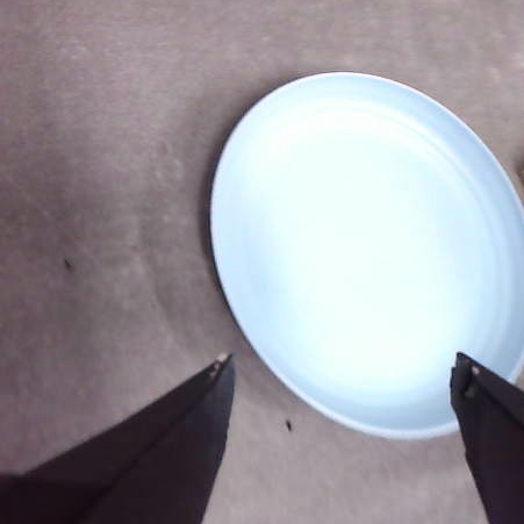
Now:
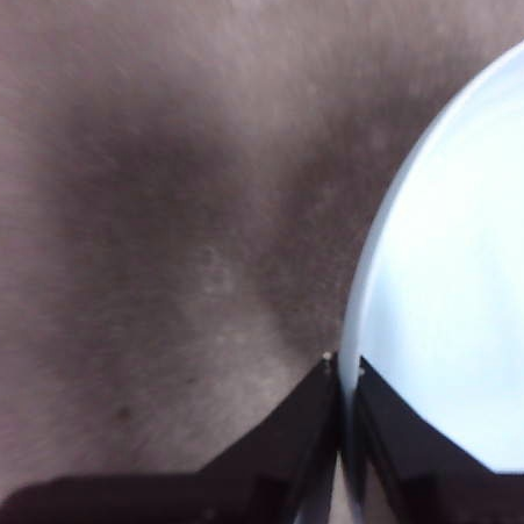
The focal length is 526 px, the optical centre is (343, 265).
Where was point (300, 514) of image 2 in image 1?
on the gripper
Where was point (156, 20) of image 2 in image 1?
out of view
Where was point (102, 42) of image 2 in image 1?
out of view
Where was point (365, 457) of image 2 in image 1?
on the gripper
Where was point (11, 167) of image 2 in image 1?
out of view
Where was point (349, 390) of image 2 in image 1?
on the gripper
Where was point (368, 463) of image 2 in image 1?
on the gripper
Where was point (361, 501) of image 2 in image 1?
on the gripper
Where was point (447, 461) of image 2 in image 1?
on the gripper
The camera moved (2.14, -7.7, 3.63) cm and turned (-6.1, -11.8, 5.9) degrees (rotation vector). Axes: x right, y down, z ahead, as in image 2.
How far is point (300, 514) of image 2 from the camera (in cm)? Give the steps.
In image 1: it moves with the camera, so can't triangulate
Estimated depth ≈ 8.2 cm
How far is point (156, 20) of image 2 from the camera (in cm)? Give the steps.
In image 1: out of view, so can't triangulate
Estimated depth ≈ 26.4 cm
